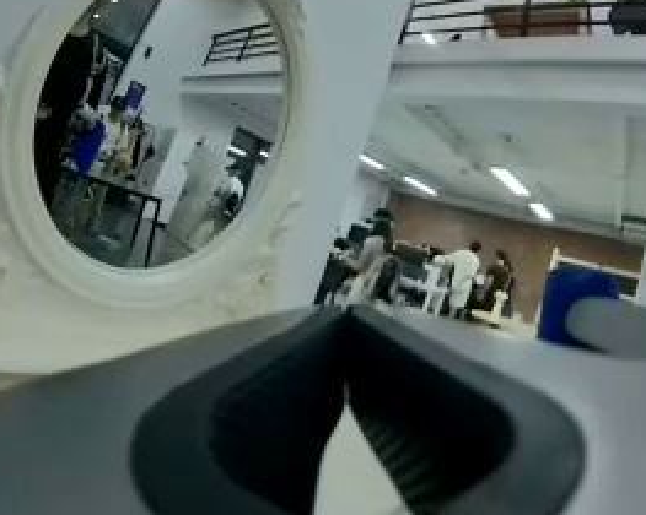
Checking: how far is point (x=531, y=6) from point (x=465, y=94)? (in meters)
1.032m
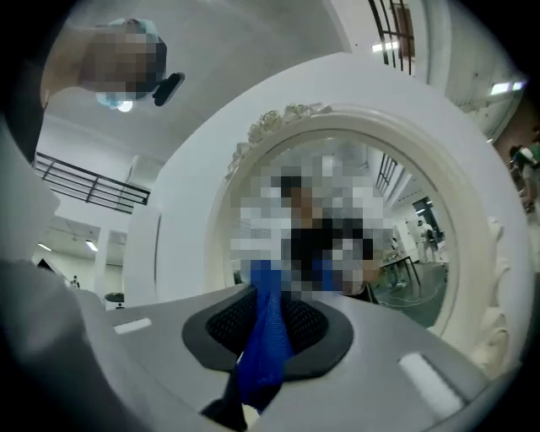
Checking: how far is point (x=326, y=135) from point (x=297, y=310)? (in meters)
0.327m
